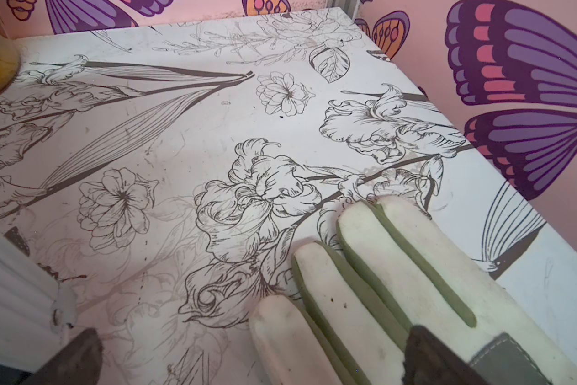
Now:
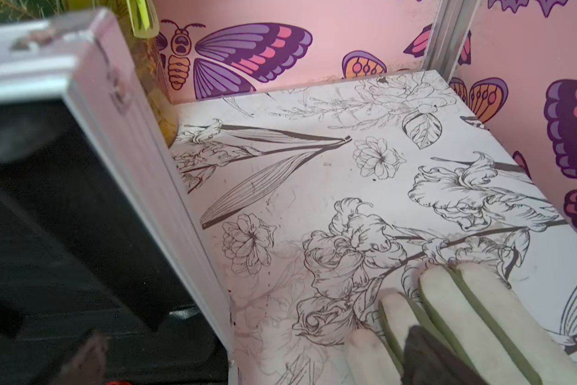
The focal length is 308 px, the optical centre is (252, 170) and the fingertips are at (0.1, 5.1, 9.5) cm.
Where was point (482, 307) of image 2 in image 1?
[409, 245]
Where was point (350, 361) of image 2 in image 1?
[257, 343]
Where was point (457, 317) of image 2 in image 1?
[384, 260]
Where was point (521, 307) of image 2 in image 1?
[445, 238]
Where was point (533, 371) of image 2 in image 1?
[466, 308]
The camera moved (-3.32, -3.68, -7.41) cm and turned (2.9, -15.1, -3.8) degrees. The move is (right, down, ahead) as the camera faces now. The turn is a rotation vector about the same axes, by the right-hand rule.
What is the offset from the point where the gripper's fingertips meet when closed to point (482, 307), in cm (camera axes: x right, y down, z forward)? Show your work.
Match in image 1: (409, 245)
Lens distortion: small
Without the rotation = (409, 245) rotated by (-2.9, 15.1, 3.8) degrees = (527, 294)
Shift in x = 527 - 482 = 45 px
Pixels from centre = 527 - 252 = 275 px
Depth = (focal length × move right - pixels from centre × move ahead) / shift = (308 × (-3.32) - 275 × (-7.41)) / 45 = (-1022.56 - (-2037.75)) / 45 = 1015.19 / 45 = 22.6 cm
Right of the camera ≈ 16.9 cm
Down from the camera ≈ 9.5 cm
Offset = (right, down, depth) - fingertips = (16.9, 9.5, 22.6) - (0.1, 5.1, 9.5) = (16.8, 4.4, 13.1) cm
If I closed now, would that point be between the fingertips? no
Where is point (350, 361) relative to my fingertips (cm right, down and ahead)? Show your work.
Match in image 1: (257, 343)
Lens distortion: small
Without the rotation = (257, 343) rotated by (-2.9, 15.1, 3.8) degrees = (329, 374)
Shift in x = 329 - 350 = -21 px
Pixels from centre = 329 - 252 = 77 px
Depth = (focal length × move right - pixels from centre × move ahead) / shift = (308 × (-3.32) - 77 × (-7.41)) / (-21) = (-1022.56 - (-570.57)) / (-21) = -451.99 / (-21) = 21.5 cm
Right of the camera ≈ 6.8 cm
Down from the camera ≈ 12.5 cm
Offset = (right, down, depth) - fingertips = (6.8, 12.5, 21.5) - (0.1, 5.1, 9.5) = (6.7, 7.4, 12.0) cm
If I closed now, would that point be between the fingertips? no
